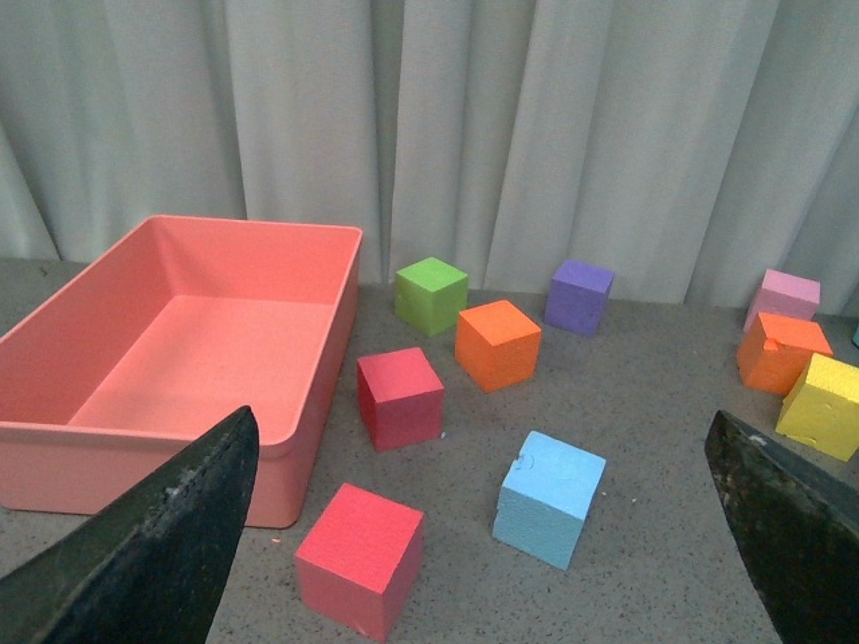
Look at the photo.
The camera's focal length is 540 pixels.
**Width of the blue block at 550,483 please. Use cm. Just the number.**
5.6

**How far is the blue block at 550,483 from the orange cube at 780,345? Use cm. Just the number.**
32.6

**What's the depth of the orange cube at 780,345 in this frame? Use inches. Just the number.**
20.9

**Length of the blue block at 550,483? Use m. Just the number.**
0.082

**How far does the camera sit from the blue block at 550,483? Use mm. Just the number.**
367

